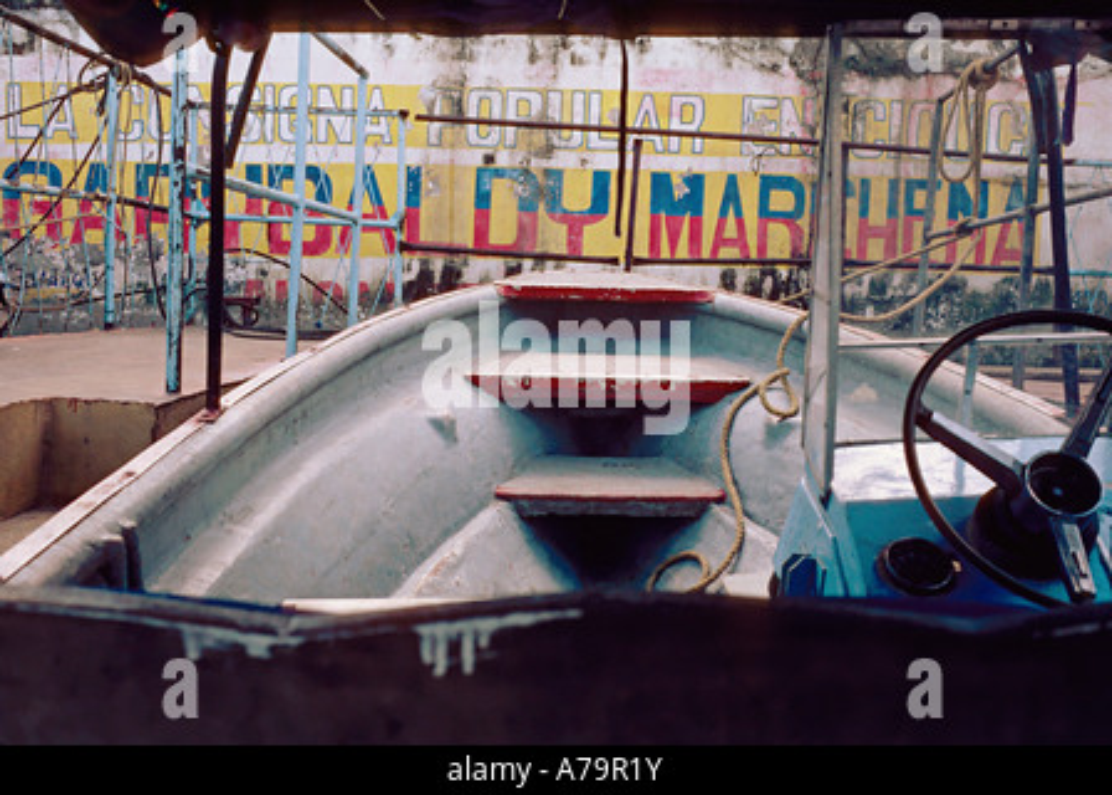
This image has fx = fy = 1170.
How far from the camera would you say the boat seat seen at <609, 488> is? Give it in m. Format: JSON
Answer:
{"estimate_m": 2.82}
How far from the camera would you say the spot at pixel <974, 644> is? Give it in m. Format: JSON
Answer:
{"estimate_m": 1.33}
How far from the camera would you say the metal pole seen at <825, 284> is? Give it in m. Format: JSON
Answer:
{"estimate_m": 2.09}
How far from the camera would you say the wooden plank seen at <604, 378> is? Give it in m. Format: JSON
Answer:
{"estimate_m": 3.04}
How far from the camera would you say the spot at pixel <217, 431> is? Give it in m. Format: JSON
Answer:
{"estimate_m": 2.39}
How far from the camera would you say the spot at pixel <418, 679> is? Give it in m. Format: JSON
Answer:
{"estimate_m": 1.33}
Range to the spot at pixel <802, 6>? Give it in m. Format: JSON
Answer:
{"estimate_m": 1.88}
